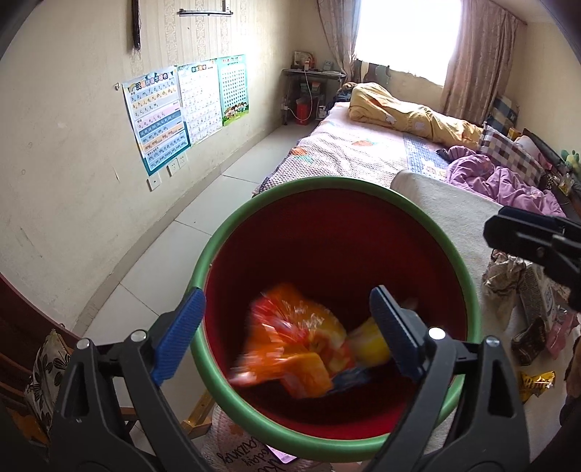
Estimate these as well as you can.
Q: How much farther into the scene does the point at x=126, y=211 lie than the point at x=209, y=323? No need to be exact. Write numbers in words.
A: Eighty-seven centimetres
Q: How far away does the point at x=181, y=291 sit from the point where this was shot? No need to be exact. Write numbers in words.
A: One hundred four centimetres
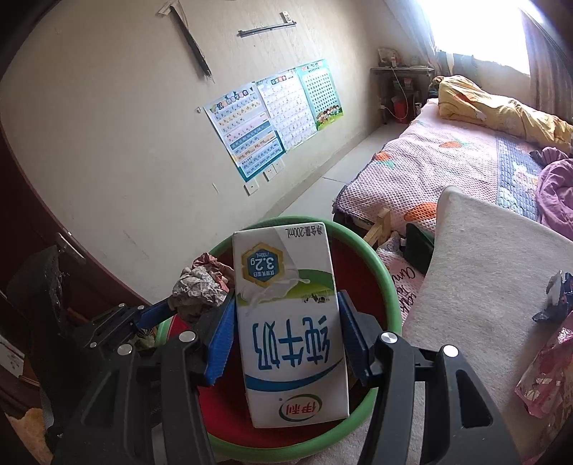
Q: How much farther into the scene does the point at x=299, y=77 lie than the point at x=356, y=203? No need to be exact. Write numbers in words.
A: Fifty-four centimetres
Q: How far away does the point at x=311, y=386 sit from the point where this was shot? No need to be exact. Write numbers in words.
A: Nine centimetres
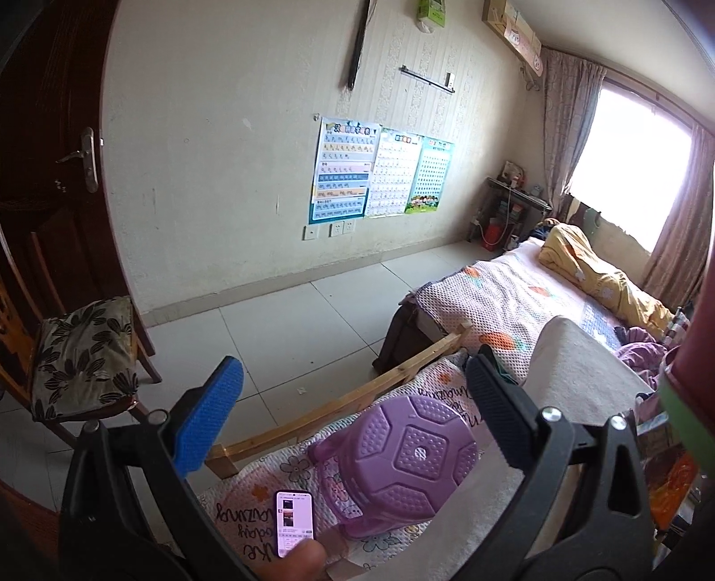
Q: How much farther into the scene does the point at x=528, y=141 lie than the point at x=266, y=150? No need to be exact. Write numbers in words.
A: One hundred seventeen centimetres
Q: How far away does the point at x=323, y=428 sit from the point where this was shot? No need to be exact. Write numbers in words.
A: Fifty-seven centimetres
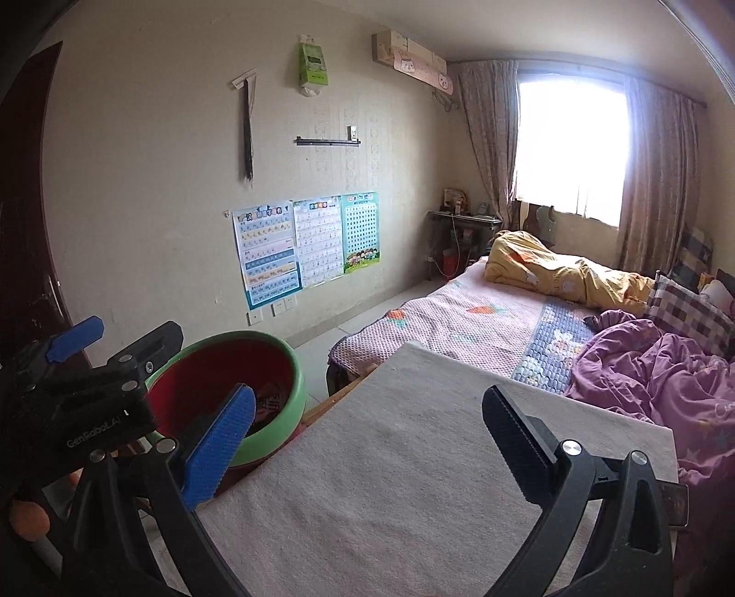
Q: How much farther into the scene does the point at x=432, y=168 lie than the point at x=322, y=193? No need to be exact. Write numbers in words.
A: Eighty-four centimetres
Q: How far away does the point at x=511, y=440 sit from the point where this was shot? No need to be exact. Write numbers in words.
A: Eight centimetres
